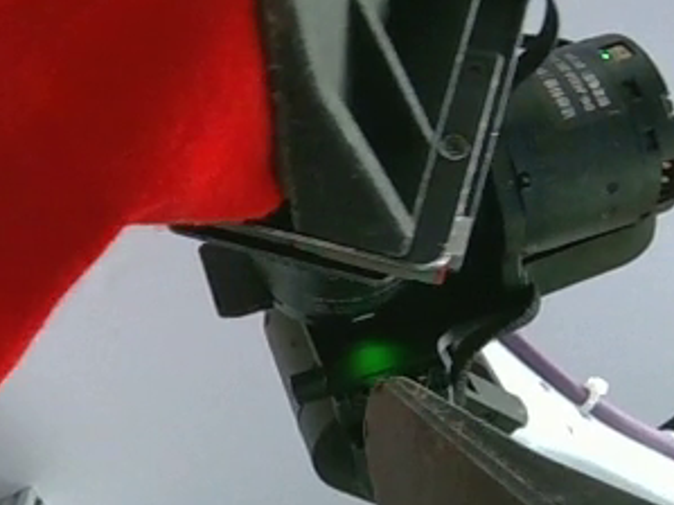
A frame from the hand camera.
I need the actual distance from the surface at (503, 34) to the surface at (621, 113), not the on-screen one.
Answer: 0.080 metres.
depth of the surface at (503, 240)
Answer: 0.305 metres.
By what amount is the surface at (120, 278) deeper than the surface at (503, 34)?
Answer: 0.543 metres.
Between the surface at (224, 431) and the surface at (402, 305), which is further from where the shot was taken?
Answer: The surface at (224, 431).
what is distance between the surface at (503, 240) and the surface at (120, 278)
Answer: 0.520 metres.
What's the range from the camera to the surface at (621, 113)?
Answer: 0.299 metres.
Please tell me the depth of the surface at (560, 61) as seen from the camera.
Answer: 0.305 metres.
Distance of the surface at (402, 305) relative to the surface at (224, 431)?
Answer: 0.544 metres.
